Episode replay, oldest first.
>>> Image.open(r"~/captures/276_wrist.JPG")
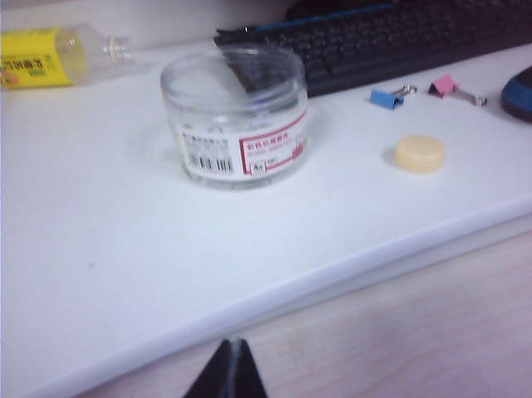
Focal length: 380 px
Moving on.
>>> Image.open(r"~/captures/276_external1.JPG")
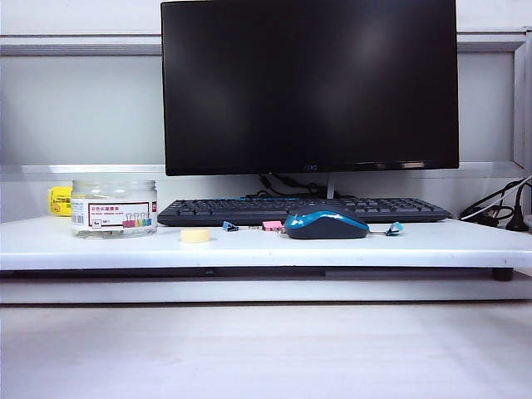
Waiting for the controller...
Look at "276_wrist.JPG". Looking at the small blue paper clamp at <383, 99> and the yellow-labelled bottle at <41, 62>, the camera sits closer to the small blue paper clamp.
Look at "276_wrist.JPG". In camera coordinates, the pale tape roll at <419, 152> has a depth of 26cm.
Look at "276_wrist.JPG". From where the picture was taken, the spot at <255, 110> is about 23cm away.
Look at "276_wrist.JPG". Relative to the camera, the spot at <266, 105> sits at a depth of 23cm.
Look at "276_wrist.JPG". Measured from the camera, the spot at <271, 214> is 24cm away.
